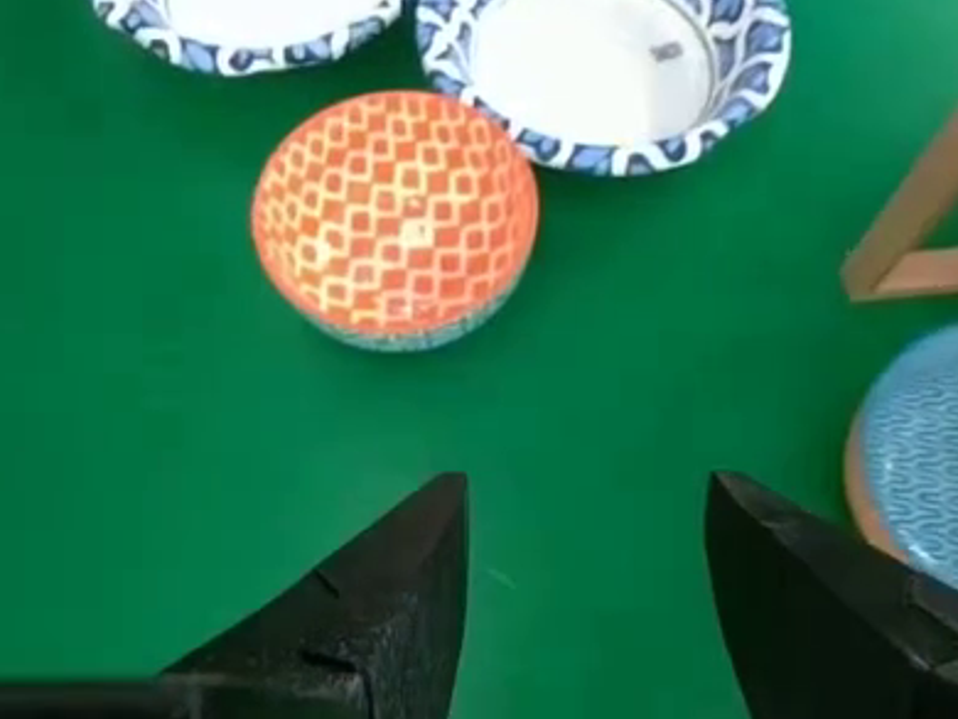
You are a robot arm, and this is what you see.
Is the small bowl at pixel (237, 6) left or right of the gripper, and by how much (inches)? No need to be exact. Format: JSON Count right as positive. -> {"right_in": -7}
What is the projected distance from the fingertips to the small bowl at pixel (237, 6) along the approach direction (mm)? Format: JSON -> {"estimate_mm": 401}
